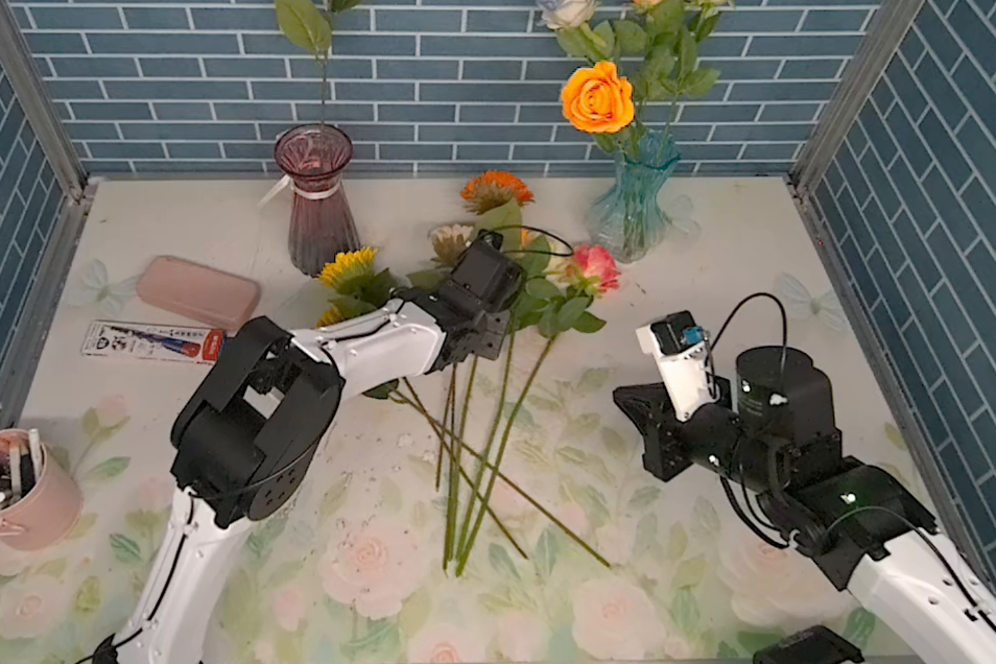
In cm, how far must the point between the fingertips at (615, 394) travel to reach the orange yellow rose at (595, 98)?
31.4
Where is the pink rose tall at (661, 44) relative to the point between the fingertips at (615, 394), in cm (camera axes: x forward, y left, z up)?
17.5, -10.4, 40.8
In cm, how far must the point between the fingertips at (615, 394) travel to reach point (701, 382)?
12.0
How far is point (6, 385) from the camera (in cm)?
104.8
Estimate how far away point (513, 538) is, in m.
0.866
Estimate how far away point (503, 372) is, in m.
0.999
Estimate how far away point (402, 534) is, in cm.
87.6
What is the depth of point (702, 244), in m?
1.166
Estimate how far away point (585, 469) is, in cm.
92.9
